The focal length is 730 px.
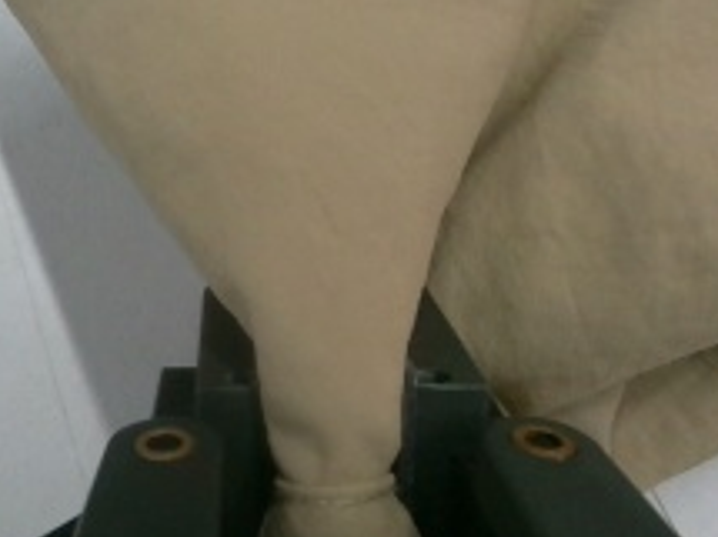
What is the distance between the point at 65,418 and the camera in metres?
0.123

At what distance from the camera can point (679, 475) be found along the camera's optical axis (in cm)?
11.7

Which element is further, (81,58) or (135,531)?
(81,58)

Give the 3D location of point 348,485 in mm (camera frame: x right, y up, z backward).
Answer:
(-1, -23, -78)

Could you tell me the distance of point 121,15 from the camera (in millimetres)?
85

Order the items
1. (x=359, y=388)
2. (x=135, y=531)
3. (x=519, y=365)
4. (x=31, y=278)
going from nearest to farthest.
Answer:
(x=135, y=531)
(x=359, y=388)
(x=519, y=365)
(x=31, y=278)

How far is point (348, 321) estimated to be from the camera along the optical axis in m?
0.082

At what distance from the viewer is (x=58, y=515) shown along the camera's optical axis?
0.383 feet

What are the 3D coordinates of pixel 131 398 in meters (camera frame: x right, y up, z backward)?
(-0.041, -0.024, -0.127)

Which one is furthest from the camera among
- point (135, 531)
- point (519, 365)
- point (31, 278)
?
point (31, 278)

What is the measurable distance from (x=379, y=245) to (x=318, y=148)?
0.013 meters

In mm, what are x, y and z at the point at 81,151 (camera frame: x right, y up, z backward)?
(-57, 24, -144)

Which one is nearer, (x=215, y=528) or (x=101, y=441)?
(x=215, y=528)

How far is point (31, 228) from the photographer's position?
13.6 centimetres

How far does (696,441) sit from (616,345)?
0.029m

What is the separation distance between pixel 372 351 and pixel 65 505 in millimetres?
70

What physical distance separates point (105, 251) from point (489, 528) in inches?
3.67

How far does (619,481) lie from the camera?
7.0 centimetres

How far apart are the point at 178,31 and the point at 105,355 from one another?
67 millimetres

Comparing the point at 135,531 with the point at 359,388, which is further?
the point at 359,388

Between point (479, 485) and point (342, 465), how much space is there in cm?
1.4

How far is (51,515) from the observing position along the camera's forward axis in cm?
11.7

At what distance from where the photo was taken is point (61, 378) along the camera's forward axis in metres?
0.126
